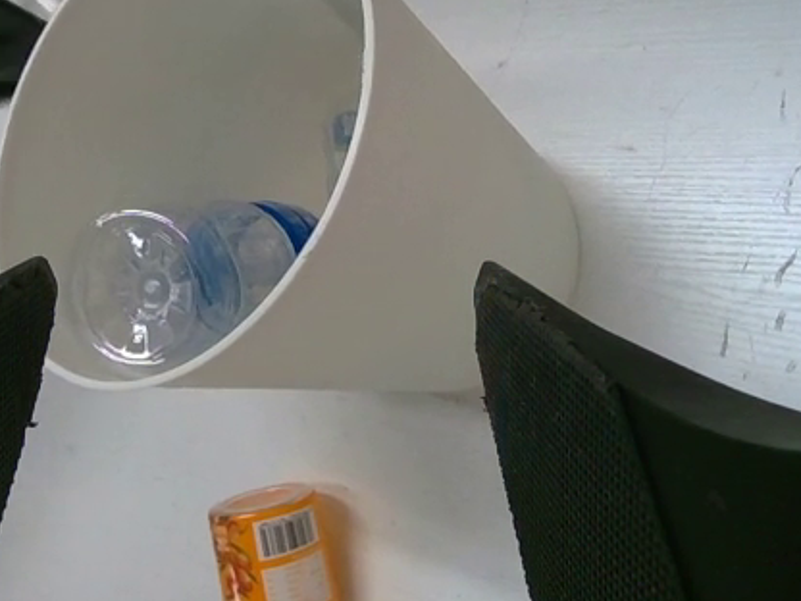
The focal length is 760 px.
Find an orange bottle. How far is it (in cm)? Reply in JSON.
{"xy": [276, 571], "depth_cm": 40.0}
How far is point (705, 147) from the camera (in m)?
0.386
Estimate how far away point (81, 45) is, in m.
0.341
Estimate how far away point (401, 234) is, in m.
0.238
